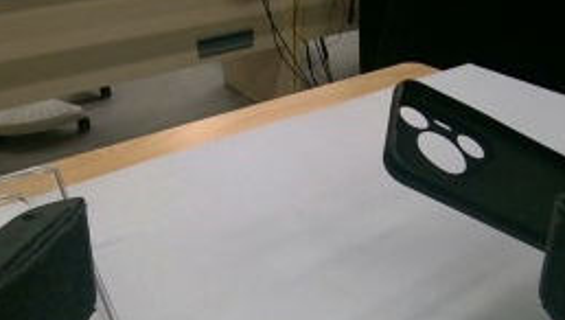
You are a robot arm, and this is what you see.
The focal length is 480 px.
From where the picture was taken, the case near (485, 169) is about 24.7 centimetres away.
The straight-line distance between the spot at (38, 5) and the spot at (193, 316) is 124.7 centimetres.
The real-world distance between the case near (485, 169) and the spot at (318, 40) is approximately 165.4 centimetres.
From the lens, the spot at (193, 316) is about 29.7 centimetres away.
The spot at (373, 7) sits 149.9 centimetres from the camera.
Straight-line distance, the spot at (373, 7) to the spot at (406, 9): 9.9 centimetres.
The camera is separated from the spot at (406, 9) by 147.8 centimetres.
